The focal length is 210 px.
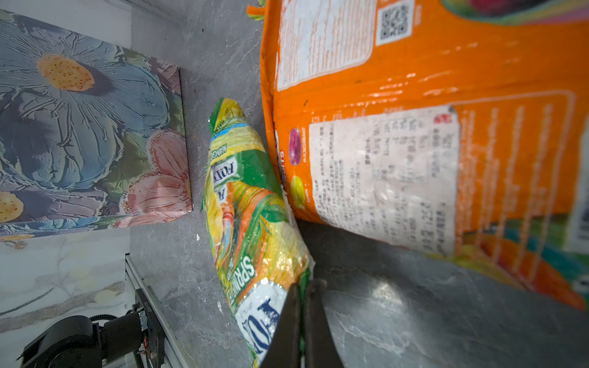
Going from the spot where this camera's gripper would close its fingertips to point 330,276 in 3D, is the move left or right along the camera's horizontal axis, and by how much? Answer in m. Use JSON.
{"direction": "right", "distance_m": 0.018}

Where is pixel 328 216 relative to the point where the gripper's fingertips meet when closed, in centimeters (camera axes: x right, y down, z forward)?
(1.4, -3.2, 0.8)

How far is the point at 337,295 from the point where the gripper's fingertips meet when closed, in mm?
39

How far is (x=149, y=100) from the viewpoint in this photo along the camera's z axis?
25.9cm

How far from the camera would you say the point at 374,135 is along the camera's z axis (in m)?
0.08

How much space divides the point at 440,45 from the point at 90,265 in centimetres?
87.5

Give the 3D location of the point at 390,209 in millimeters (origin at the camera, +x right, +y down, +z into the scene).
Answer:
(33, 11, 77)

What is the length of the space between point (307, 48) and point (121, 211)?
25.2 cm

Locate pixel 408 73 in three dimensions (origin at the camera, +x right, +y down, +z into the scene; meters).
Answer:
(0.035, -0.031, 0.068)

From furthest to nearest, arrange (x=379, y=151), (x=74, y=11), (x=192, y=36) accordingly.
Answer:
1. (x=74, y=11)
2. (x=192, y=36)
3. (x=379, y=151)

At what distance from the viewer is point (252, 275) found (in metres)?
0.10

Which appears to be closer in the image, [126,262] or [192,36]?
[192,36]

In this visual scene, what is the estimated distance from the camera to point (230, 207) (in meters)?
0.12

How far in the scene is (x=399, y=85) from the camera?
7.0cm

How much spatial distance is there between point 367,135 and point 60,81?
28.9cm

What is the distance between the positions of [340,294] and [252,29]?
0.21 meters

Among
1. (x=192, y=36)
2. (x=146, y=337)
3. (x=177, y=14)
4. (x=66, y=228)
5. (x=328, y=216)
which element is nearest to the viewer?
(x=328, y=216)

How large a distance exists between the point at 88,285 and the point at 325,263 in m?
0.81

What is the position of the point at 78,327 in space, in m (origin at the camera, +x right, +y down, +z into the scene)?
(-0.370, 0.233, 0.345)

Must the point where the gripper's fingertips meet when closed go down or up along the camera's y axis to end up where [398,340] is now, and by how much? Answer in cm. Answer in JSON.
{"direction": "down", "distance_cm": 2.4}

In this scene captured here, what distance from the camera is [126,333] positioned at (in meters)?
0.38

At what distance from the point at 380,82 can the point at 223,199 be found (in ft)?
0.33

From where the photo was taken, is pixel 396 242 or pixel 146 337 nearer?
pixel 396 242

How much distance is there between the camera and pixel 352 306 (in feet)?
0.38

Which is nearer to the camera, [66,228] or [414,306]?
[414,306]

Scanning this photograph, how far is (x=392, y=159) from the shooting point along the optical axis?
0.240ft

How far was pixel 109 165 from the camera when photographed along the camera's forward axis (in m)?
0.21
